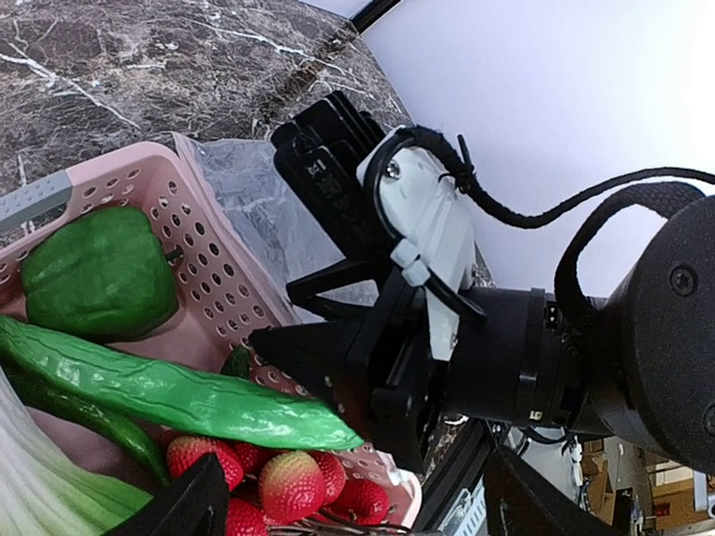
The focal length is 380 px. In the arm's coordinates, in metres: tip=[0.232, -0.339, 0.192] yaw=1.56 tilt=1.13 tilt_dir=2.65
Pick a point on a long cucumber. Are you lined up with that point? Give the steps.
Long cucumber: at (38, 395)
Going straight down, the gripper lands at: (160, 455)
Gap right in the picture ≈ -0.082 m
Gap up in the picture ≈ 0.017 m
Picture right, in the arm's axes = (cos(yaw), sin(yaw)) = (cos(1.56), sin(1.56)) = (0.011, 1.000)
Picture up, in the arm's axes = (-sin(yaw), cos(yaw)) = (-1.000, 0.011)
Move = gap right × picture right + gap up × picture up = -0.082 × (0.011, 1.000) + 0.017 × (-1.000, 0.011) = (-0.018, -0.082) m
New position = tip + move = (0.232, -0.339) + (-0.018, -0.082) = (0.214, -0.421) m
Distance to move = √((-0.018)² + (-0.082)²) = 0.084 m
Lined up (within 0.02 m)? 0.084 ≥ 0.02, so no
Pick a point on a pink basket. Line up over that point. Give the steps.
Pink basket: at (229, 298)
Going straight down, the gripper lands at: (160, 455)
Gap right in the picture ≈ 0.015 m
Gap up in the picture ≈ 0.099 m
Picture right, in the arm's axes = (cos(yaw), sin(yaw)) = (cos(1.56), sin(1.56)) = (0.011, 1.000)
Picture up, in the arm's axes = (-sin(yaw), cos(yaw)) = (-1.000, 0.011)
Move = gap right × picture right + gap up × picture up = 0.015 × (0.011, 1.000) + 0.099 × (-1.000, 0.011) = (-0.099, 0.016) m
New position = tip + move = (0.232, -0.339) + (-0.099, 0.016) = (0.133, -0.323) m
Distance to move = √((-0.099)² + 0.016²) = 0.100 m
Lined up already (within 0.02 m)? 0.100 ≥ 0.02, so no
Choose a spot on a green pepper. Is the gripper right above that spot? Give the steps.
Green pepper: at (97, 279)
Going straight down, the gripper lands at: (160, 455)
Gap right in the picture ≈ -0.066 m
Gap up in the picture ≈ 0.078 m
Picture right, in the arm's axes = (cos(yaw), sin(yaw)) = (cos(1.56), sin(1.56)) = (0.011, 1.000)
Picture up, in the arm's axes = (-sin(yaw), cos(yaw)) = (-1.000, 0.011)
Move = gap right × picture right + gap up × picture up = -0.066 × (0.011, 1.000) + 0.078 × (-1.000, 0.011) = (-0.079, -0.065) m
New position = tip + move = (0.232, -0.339) + (-0.079, -0.065) = (0.153, -0.404) m
Distance to move = √((-0.079)² + (-0.065)²) = 0.102 m
Lined up (within 0.02 m)? 0.102 ≥ 0.02, so no
